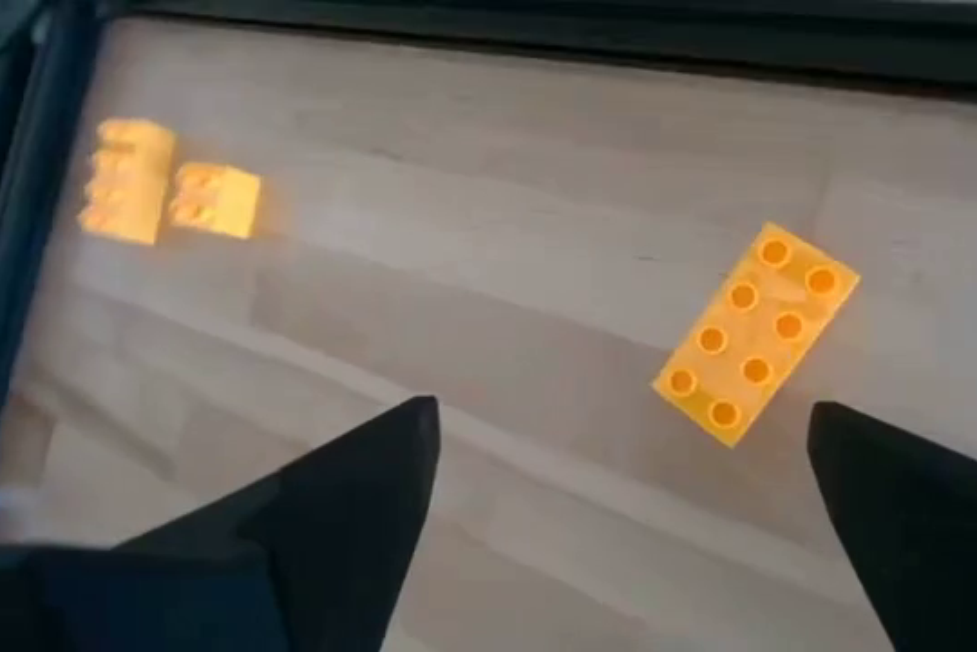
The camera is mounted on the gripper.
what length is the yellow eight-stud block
6.4cm

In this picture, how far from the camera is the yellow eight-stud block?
17.9cm

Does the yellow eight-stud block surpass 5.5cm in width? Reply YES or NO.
NO

